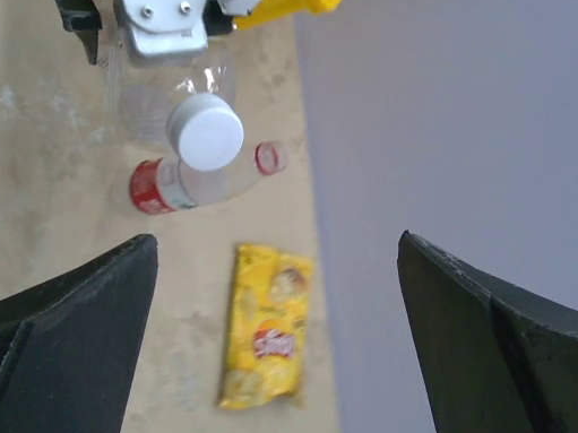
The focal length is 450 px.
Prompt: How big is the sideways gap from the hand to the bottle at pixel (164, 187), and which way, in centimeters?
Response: 11.7 centimeters left

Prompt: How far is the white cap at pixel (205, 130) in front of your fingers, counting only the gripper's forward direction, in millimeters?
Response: roughly 97 millimeters

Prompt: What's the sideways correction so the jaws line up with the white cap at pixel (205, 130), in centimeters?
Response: 3.9 centimeters left

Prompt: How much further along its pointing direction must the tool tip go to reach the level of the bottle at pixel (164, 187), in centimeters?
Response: roughly 21.2 centimeters

